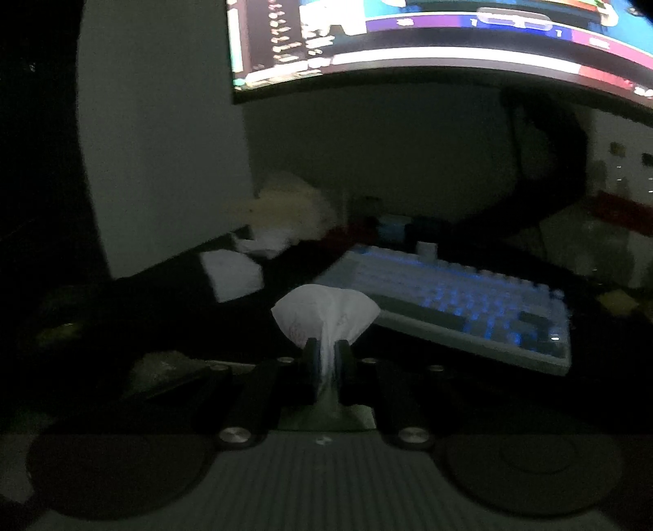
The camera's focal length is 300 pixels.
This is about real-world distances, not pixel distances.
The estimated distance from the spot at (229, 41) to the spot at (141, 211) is 82.7 cm.
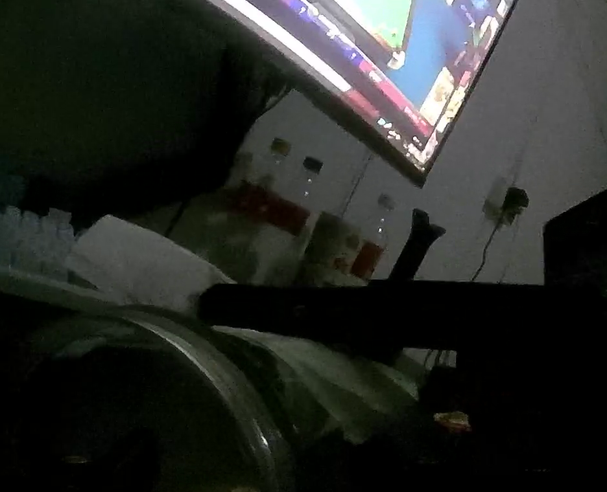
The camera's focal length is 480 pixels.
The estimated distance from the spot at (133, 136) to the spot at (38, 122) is 10.9 cm.
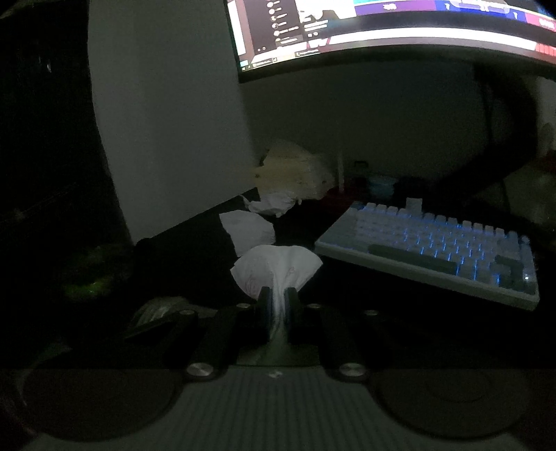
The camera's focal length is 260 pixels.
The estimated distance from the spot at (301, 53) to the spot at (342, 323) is 32.8 cm.
